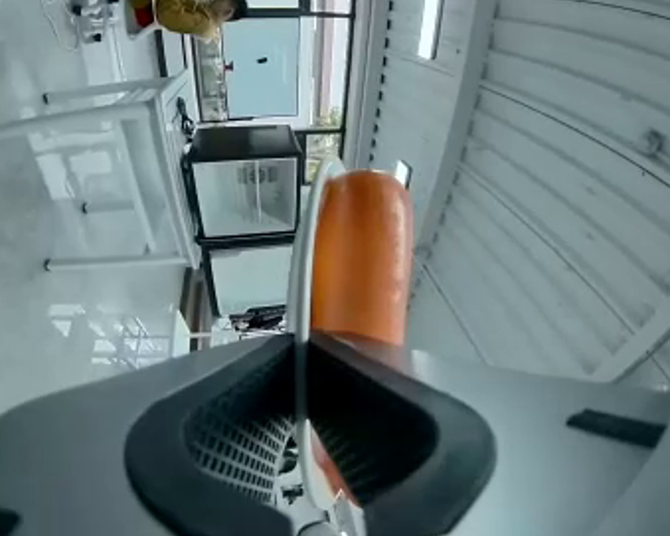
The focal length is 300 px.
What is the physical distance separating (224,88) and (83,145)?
2.147 m

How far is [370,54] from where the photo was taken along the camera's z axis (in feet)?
10.431

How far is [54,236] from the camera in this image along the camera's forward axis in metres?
1.154

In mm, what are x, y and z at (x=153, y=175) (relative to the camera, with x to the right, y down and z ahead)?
(-710, -337, 994)

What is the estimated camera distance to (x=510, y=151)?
1.914 m

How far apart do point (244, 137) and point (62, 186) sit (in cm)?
109.7

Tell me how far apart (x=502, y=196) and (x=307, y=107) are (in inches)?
114.89

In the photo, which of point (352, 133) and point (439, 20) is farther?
point (352, 133)

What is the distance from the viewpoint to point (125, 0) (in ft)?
3.316

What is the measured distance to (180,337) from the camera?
2.104 m

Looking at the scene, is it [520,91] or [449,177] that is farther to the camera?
[449,177]

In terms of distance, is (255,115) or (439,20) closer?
(439,20)

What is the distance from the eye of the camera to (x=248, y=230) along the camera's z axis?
1312mm

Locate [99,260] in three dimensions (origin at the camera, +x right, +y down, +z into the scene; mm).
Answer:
(-1068, 18, 1145)

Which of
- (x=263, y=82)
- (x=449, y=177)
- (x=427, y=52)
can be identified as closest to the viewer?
(x=427, y=52)

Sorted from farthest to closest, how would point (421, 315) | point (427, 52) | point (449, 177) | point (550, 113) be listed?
point (421, 315) > point (449, 177) > point (427, 52) > point (550, 113)

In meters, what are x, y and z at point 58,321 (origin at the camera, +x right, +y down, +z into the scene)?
(-1.380, 0.364, 1.195)

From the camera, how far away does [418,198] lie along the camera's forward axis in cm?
328.9

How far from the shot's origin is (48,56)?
862 mm

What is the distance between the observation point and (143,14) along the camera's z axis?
110.9 centimetres

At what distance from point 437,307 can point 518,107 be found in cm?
214.4

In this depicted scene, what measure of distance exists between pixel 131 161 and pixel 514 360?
2.815 meters

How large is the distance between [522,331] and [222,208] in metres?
2.255
